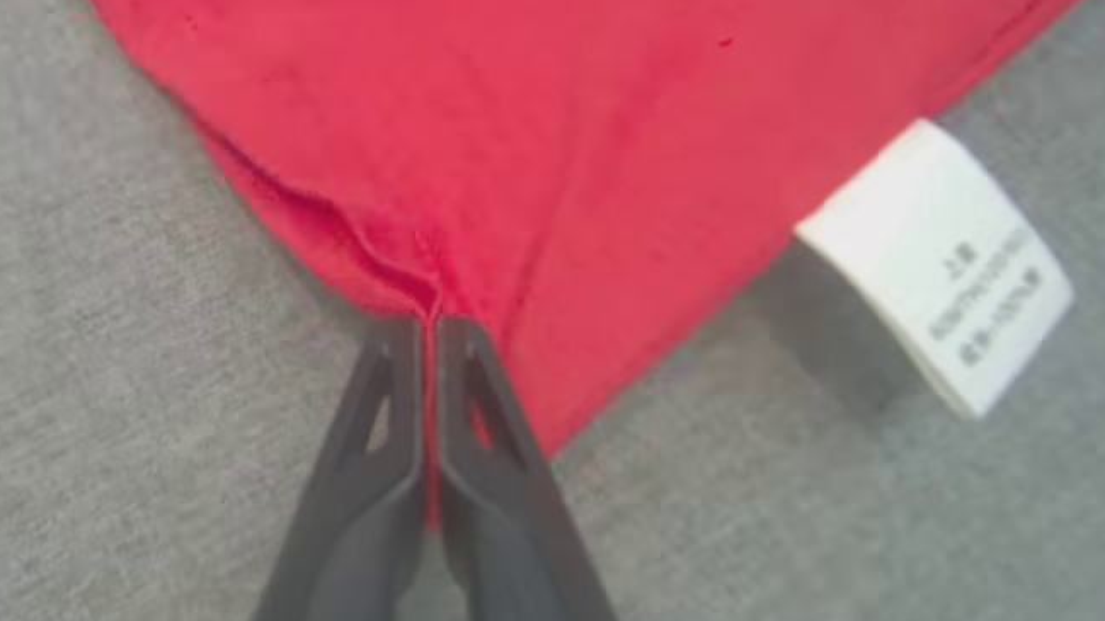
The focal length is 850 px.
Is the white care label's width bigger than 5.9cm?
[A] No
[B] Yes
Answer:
[A] No
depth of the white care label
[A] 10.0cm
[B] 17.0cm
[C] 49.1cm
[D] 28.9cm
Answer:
[A] 10.0cm
